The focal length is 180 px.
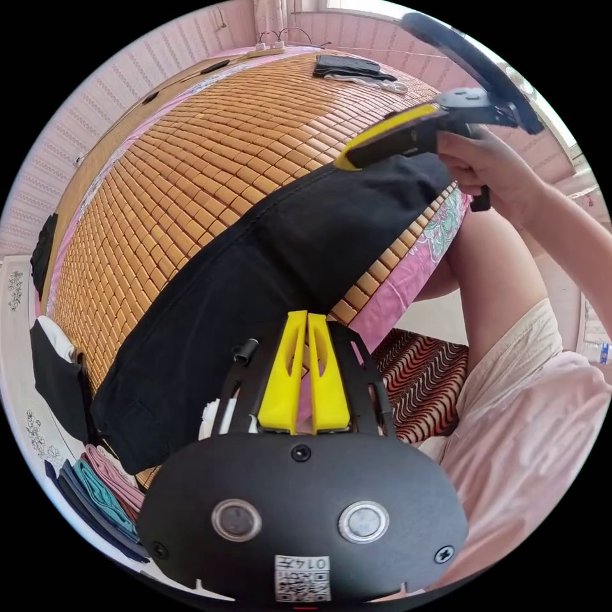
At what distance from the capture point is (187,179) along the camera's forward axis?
9.09 inches

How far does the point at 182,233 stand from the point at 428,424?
519mm

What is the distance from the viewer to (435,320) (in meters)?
0.799

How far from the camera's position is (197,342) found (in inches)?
8.39

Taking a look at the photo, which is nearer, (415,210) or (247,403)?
(247,403)

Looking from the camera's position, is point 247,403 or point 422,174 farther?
point 422,174

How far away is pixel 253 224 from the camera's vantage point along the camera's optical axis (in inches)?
8.56

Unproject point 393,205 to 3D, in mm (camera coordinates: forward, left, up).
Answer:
(216, -125, 155)

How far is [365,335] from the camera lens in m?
0.232

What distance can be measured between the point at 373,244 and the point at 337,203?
7.4cm

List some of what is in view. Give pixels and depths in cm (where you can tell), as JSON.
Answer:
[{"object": "bamboo mat", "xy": [210, 159]}, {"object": "black long pants", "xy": [255, 280], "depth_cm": 21.6}, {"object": "folded dark garment", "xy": [347, 65]}]

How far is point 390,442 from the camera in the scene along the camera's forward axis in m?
0.047

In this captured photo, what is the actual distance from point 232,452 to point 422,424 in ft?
1.092

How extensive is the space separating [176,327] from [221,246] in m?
0.131

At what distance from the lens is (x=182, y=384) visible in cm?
21.1

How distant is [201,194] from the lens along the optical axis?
22.9 centimetres

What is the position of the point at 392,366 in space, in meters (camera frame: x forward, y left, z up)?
(0.428, -0.222, -0.141)
